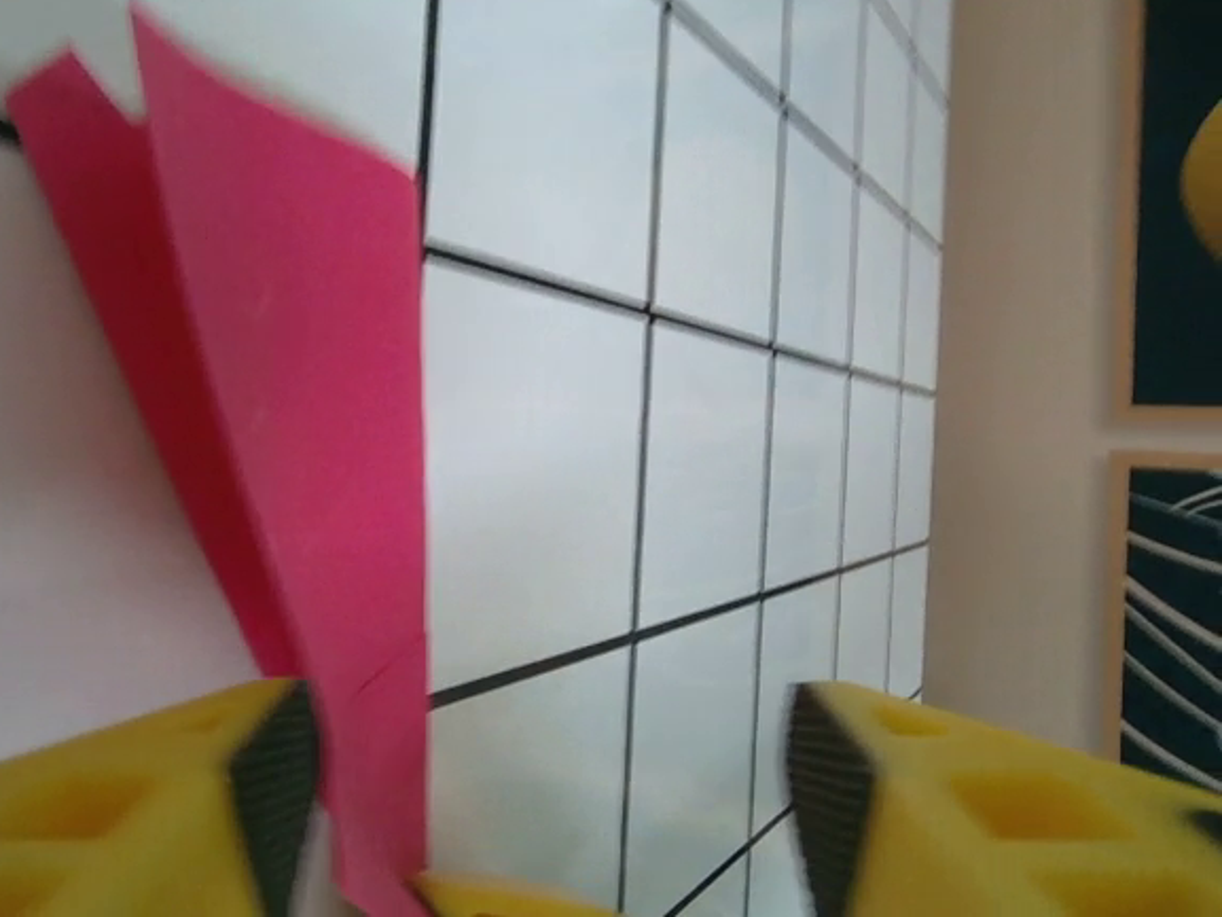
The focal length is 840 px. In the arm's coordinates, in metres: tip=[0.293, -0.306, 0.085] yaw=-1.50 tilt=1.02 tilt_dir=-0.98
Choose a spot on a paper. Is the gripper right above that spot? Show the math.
Paper: at (272, 388)
Spot straight below the gripper: (172, 613)
Error right in the picture ≈ 0.019 m
Error up in the picture ≈ 0.038 m
Picture right, in the arm's axes = (cos(yaw), sin(yaw)) = (cos(-1.50), sin(-1.50)) = (0.071, -0.997)
Picture up, in the arm's axes = (-sin(yaw), cos(yaw)) = (0.997, 0.071)
Move = error right * picture right + error up * picture up = 0.019 * (0.071, -0.997) + 0.038 * (0.997, 0.071) = (0.039, -0.016) m
New position = tip + move = (0.293, -0.306) + (0.039, -0.016) = (0.332, -0.322) m
Distance to move = sqrt(0.039^2 + (-0.016)^2) = 0.042 m
Lined up (within 0.02 m)? 0.042 >= 0.02, so no
